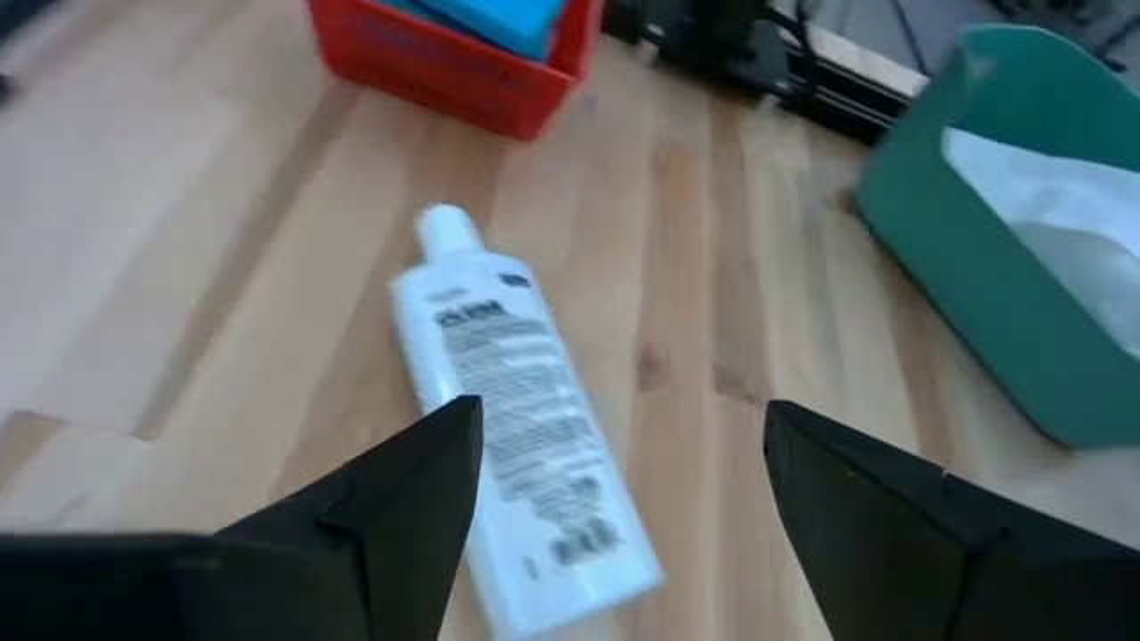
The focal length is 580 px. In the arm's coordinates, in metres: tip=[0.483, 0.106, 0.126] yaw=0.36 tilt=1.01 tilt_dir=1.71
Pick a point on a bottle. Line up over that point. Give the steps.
Bottle: pixel (519, 428)
Where the gripper would land: (497, 555)
Error right in the image ≈ 0.004 m
Error up in the image ≈ 0.044 m
Image right, in the arm's axes = (cos(yaw), sin(yaw)) = (cos(0.36), sin(0.36)) = (0.936, 0.352)
Image up, in the arm's axes = (-sin(yaw), cos(yaw)) = (-0.352, 0.936)
Move = error right * image right + error up * image up = 0.004 * (0.936, 0.352) + 0.044 * (-0.352, 0.936) = (-0.012, 0.043) m
Goal = tip + move = (0.483, 0.106) + (-0.012, 0.043) = (0.471, 0.149) m
Distance to move = sqrt((-0.012)^2 + 0.043^2) = 0.045 m
Lined up to begin with (within 0.02 m)? 0.045 >= 0.02, so no
